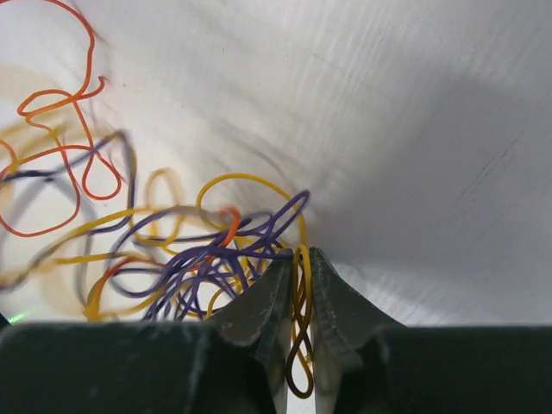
Estimate the distance between the camera and the spot at pixel (450, 82). (in metres) Number only.

0.104

Is the spot at pixel (348, 280) less than 0.4 m away from where the picture was taken?

yes

How far away does the spot at pixel (226, 98) sit from the point where this was shot? (in metres) Number only.

0.154

Checking: how far is the spot at pixel (452, 258) from my camera right now? (in metres) Number only.

0.122

Estimate the true distance between the spot at pixel (452, 258) and the spot at pixel (18, 168). (in metres) Number only.

0.307

